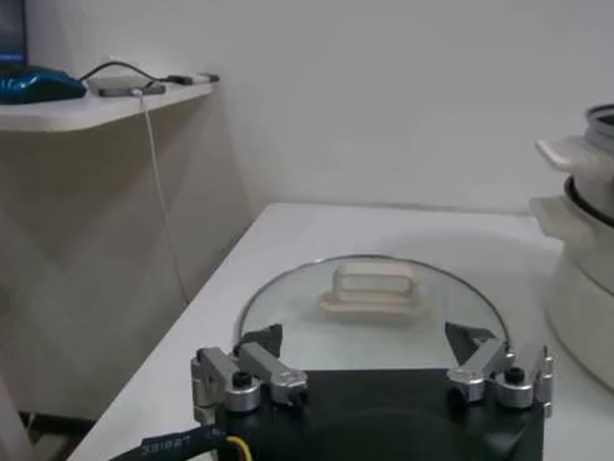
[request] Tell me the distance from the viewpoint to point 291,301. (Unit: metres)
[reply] 0.481 m.
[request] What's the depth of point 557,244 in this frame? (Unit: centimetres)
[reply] 57.8 cm.
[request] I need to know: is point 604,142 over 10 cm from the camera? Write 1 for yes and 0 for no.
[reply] 1
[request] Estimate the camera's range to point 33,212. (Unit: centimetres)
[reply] 91.9 cm.
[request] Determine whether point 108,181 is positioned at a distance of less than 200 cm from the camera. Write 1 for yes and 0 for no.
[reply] 1
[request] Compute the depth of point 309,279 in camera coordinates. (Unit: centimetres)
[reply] 51.8 cm.
